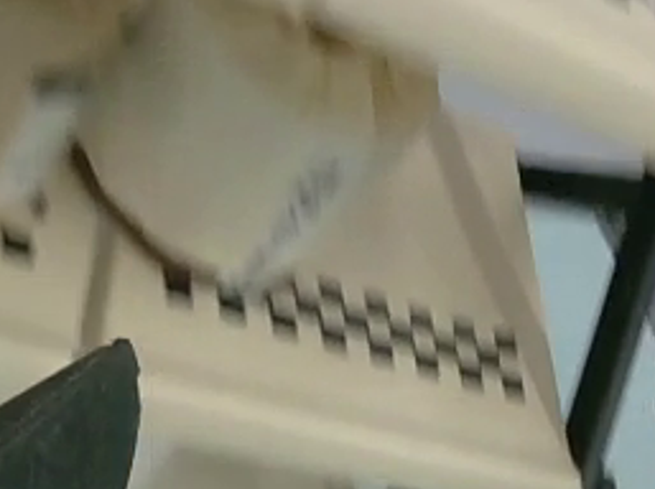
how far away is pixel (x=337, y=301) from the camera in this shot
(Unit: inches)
18.1 in
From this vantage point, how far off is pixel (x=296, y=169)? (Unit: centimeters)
37.0 cm
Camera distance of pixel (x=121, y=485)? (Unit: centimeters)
14.4 cm
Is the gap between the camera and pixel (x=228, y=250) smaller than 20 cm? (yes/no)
no
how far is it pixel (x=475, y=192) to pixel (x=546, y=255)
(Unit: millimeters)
432 mm
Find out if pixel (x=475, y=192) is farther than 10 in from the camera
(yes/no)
yes
